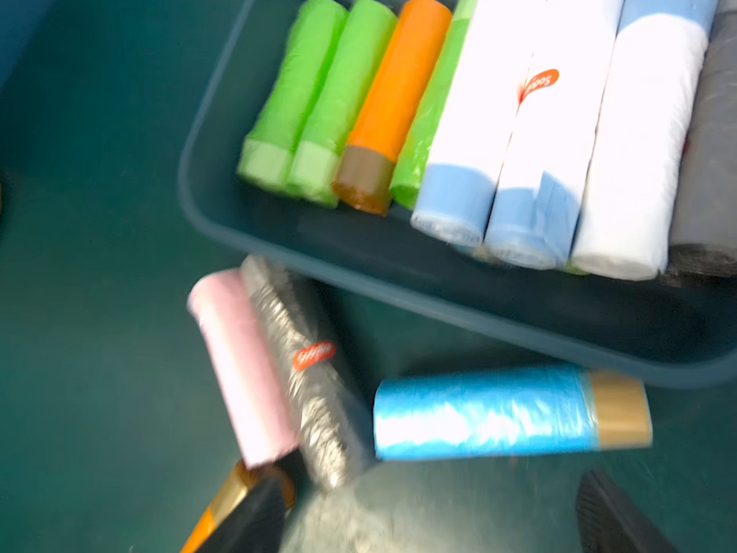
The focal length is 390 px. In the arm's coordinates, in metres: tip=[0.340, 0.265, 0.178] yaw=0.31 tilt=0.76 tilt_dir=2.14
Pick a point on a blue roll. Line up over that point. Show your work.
Blue roll: pixel (483, 412)
Going straight down, the gripper lands at: (475, 449)
Gap right in the picture ≈ 0.006 m
Gap up in the picture ≈ 0.018 m
Picture right, in the arm's axes = (cos(yaw), sin(yaw)) = (cos(0.31), sin(0.31)) = (0.952, 0.305)
Picture up, in the arm's axes = (-sin(yaw), cos(yaw)) = (-0.305, 0.952)
Move = gap right × picture right + gap up × picture up = 0.006 × (0.952, 0.305) + 0.018 × (-0.305, 0.952) = (0.000, 0.019) m
New position = tip + move = (0.340, 0.265) + (0.000, 0.019) = (0.340, 0.284) m
Length of the move = √(0.000² + 0.019²) = 0.019 m
Already lined up (within 0.02 m)? 0.019 < 0.02, so yes
